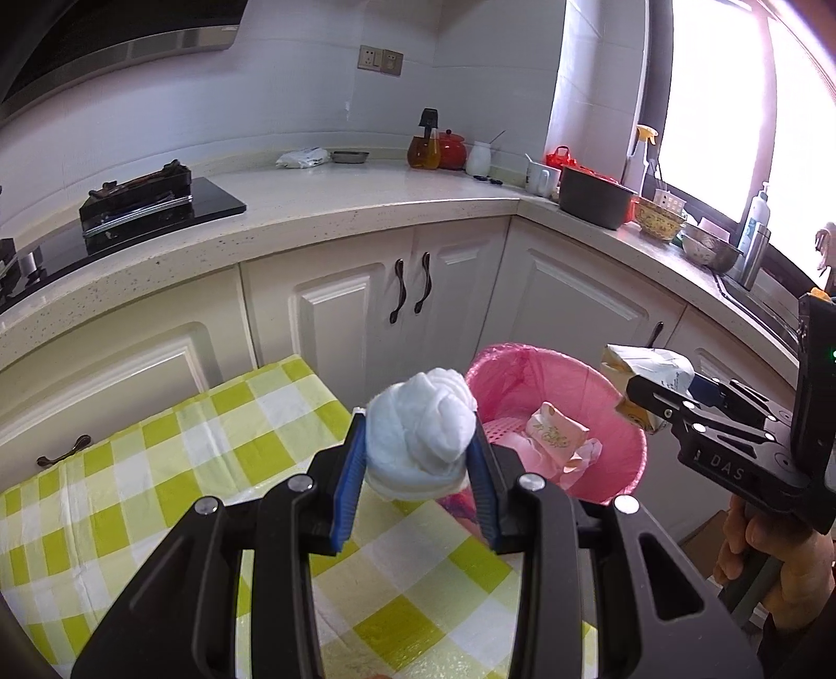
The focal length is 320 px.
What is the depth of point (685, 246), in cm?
60.3
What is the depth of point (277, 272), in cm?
38.7
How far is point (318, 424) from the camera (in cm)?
35.9
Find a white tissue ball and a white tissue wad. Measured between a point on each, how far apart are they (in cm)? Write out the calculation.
White tissue ball: pixel (422, 423), depth ≈ 10.5 cm
White tissue wad: pixel (303, 159), depth ≈ 67.2 cm
Gap across the image ≈ 56.3 cm
Depth gap = 67.2 - 10.5 = 56.7 cm
Total distance = √(gap across the image² + depth gap²) = √(56.3² + 56.7²) = 79.9 cm
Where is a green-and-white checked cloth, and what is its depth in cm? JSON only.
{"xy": [413, 597], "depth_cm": 21.7}
